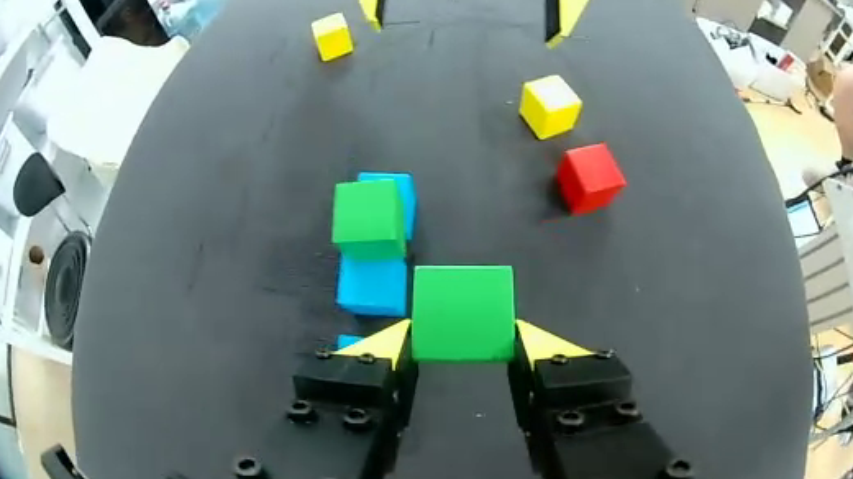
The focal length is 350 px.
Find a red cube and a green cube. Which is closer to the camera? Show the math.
Red cube: pixel (589, 177), depth ≈ 19.7 cm
Green cube: pixel (463, 302), depth ≈ 10.4 cm
Depths: 10.4 < 19.7
Answer: green cube
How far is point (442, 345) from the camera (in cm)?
9.7
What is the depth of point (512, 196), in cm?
22.6
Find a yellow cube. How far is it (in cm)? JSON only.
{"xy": [550, 105], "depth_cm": 22.2}
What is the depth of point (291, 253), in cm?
20.5
